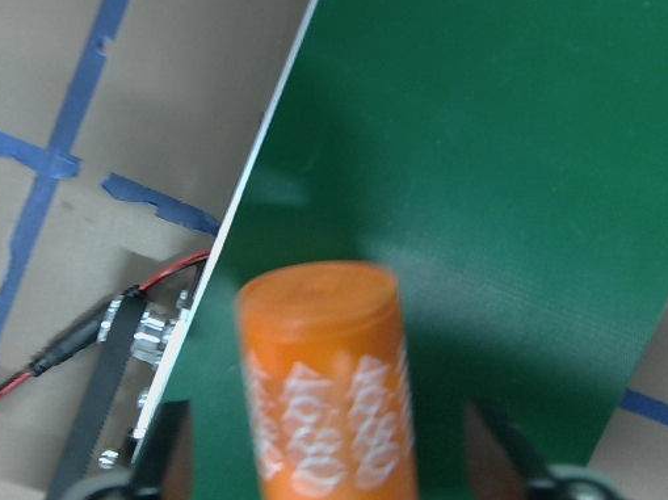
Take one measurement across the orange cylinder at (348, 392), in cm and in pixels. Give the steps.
True size ≈ 4.5 cm
Opposite edges: (250, 402), (408, 387)
Size in pixels = √((408 − 250)² + (402 − 387)²) = 159 px
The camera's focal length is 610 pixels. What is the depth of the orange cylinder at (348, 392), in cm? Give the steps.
Depth = focal length × true size ÷ size in pixels = 610 × 4.5 ÷ 159 = 17.3 cm
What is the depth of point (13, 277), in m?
0.281
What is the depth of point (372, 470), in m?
0.165
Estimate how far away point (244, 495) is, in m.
0.215
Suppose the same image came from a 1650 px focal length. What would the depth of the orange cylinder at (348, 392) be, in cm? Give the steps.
Depth = focal length × true size ÷ size in pixels = 1650 × 4.5 ÷ 159 = 46.7 cm
